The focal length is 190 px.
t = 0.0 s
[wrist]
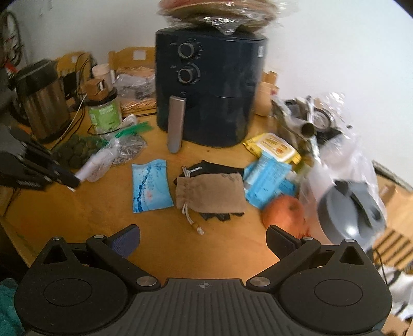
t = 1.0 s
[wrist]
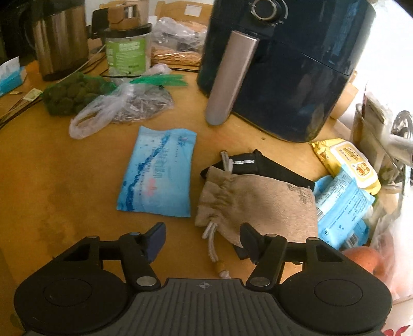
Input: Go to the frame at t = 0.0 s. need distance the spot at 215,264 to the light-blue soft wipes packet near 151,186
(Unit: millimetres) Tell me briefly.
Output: It comes to 188mm.
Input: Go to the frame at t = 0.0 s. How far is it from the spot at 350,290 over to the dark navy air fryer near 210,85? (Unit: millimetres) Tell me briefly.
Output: I get 370mm.
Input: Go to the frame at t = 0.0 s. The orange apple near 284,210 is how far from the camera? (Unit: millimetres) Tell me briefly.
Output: The orange apple near 284,210 sits about 302mm away.
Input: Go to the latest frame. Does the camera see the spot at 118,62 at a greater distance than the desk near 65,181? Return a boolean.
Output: true
